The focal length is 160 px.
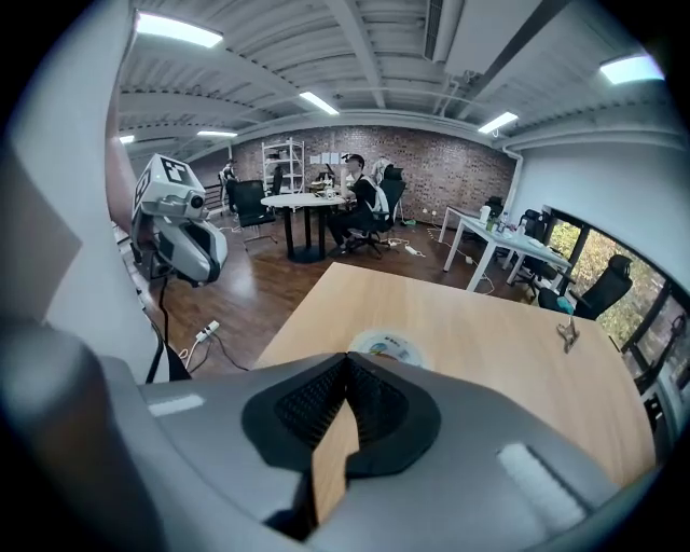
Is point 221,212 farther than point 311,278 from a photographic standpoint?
Yes

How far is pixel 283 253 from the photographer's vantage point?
6.686 ft

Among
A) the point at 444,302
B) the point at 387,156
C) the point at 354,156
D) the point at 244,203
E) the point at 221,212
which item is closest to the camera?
the point at 444,302

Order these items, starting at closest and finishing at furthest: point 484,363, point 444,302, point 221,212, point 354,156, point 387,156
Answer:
point 484,363, point 444,302, point 354,156, point 387,156, point 221,212

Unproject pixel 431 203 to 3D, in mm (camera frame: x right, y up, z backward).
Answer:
(2024, 1674, -3479)

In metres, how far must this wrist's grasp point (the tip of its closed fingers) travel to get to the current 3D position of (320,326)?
0.178

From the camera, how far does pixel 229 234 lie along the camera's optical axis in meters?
2.557

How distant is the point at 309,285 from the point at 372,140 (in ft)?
12.156

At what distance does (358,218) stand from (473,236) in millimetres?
2980

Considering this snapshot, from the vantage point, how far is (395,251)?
7.584 feet

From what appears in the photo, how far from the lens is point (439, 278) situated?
70.98 inches

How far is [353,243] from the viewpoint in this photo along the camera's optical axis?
7.221 feet

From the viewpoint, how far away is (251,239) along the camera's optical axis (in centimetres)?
236.0

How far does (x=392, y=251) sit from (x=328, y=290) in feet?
6.897

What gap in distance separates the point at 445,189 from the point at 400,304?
13.625 feet

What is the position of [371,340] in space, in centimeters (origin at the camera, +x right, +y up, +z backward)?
(3.2, -9.0, -20.8)

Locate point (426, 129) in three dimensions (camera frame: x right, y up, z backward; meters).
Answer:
(1.708, 3.098, -2.634)

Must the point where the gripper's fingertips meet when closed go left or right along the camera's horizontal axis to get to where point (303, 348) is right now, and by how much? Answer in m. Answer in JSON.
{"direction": "left", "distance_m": 0.061}

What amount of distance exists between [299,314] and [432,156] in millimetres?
4319

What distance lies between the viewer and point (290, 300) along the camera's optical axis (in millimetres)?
1332

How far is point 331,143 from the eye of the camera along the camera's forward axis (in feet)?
11.149

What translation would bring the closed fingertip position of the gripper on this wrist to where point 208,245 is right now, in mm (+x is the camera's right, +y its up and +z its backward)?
(-152, 85, -45)

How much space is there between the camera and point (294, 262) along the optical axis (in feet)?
6.152

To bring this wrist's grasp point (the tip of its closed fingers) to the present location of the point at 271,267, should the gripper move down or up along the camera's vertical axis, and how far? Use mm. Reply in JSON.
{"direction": "up", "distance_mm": 109}

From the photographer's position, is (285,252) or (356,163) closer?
(356,163)

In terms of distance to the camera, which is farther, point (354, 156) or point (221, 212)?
point (221, 212)

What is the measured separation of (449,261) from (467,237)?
1.984 meters
